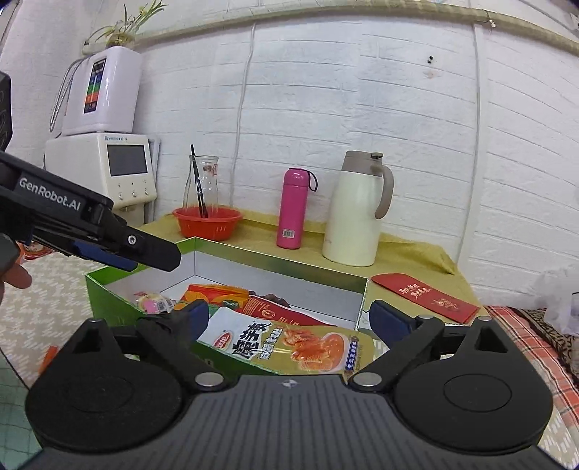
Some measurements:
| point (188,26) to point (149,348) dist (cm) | 96.6 |
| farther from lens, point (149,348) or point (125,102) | point (125,102) |
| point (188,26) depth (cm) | 64.0 |
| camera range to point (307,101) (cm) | 66.3 |
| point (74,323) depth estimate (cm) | 23.9 |
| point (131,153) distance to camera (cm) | 69.5 |
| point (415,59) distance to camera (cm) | 56.2 |
